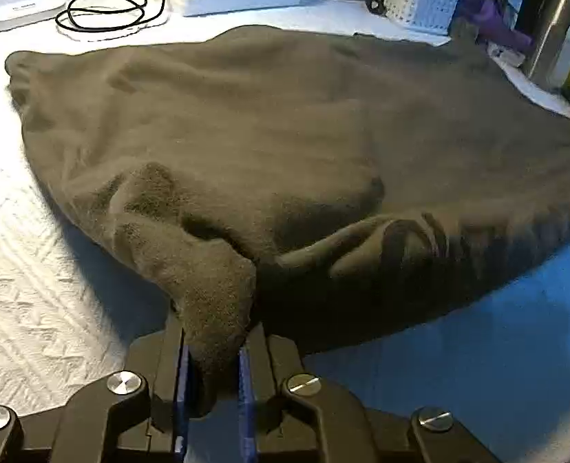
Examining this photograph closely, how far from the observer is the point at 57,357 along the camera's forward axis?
0.15 meters

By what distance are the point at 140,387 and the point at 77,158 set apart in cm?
16.0

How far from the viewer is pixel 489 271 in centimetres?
17.9

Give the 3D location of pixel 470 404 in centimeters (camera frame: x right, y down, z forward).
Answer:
(9.8, 8.9, 19.3)

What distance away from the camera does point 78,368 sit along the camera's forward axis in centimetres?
15.5

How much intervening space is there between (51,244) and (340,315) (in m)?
0.14

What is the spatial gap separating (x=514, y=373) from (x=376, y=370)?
0.304 feet

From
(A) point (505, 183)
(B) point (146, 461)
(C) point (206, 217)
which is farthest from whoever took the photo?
(A) point (505, 183)

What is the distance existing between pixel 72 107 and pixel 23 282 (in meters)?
0.12

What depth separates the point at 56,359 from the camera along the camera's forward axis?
0.15 meters

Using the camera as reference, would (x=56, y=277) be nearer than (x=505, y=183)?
Yes

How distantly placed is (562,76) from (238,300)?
0.62 metres

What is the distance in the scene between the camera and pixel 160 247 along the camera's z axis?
122 mm

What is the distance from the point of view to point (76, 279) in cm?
18.2

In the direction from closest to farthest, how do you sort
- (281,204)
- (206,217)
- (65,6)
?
(206,217)
(281,204)
(65,6)

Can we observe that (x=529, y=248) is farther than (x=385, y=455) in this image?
Yes

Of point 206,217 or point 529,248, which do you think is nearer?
point 206,217

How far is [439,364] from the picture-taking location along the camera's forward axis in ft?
0.68

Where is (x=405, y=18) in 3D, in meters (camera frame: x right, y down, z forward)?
(0.182, -0.295, 0.533)

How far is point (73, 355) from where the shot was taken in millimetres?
158

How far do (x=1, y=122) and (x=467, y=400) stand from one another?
1.085 feet

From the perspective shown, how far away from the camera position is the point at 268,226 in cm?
16.2

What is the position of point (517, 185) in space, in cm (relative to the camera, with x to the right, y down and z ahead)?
(15.5, -2.6, 25.0)
